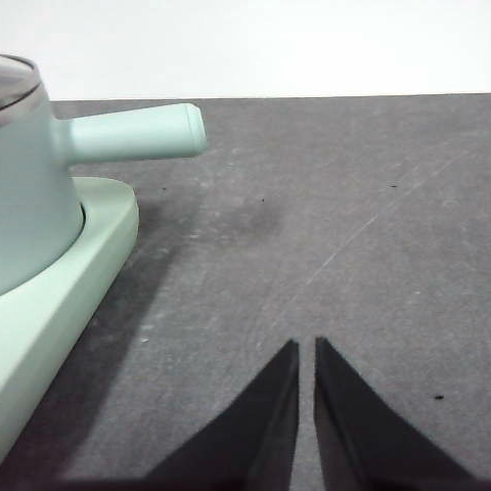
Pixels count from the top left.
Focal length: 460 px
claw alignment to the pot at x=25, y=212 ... 0.144 meters left, 0.001 meters up
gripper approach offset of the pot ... 0.124 meters
